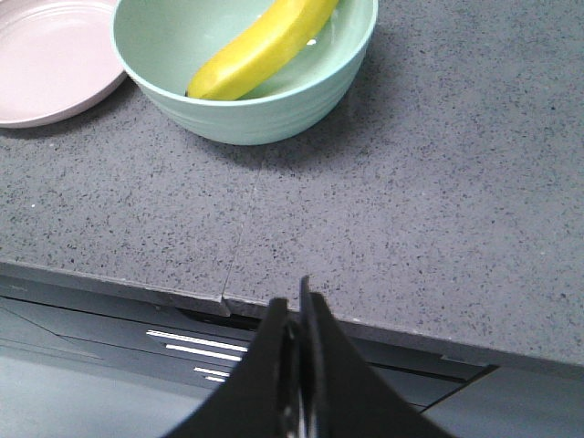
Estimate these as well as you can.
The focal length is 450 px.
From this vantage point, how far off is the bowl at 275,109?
0.291 metres.
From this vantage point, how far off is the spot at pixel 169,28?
0.384 metres.
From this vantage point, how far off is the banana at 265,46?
0.360 metres.
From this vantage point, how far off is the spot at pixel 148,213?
0.358 metres.
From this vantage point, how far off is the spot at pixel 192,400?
1.079 metres.
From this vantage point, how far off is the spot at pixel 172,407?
1.074 metres.
